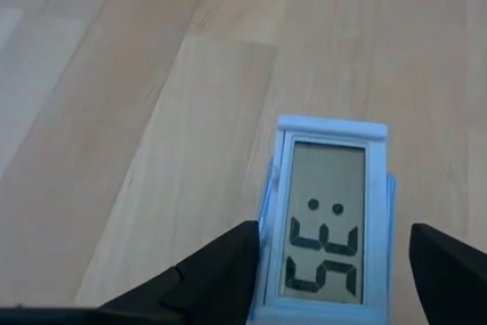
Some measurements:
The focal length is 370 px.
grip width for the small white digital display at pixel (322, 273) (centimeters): 2.2
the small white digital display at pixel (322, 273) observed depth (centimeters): 9.8
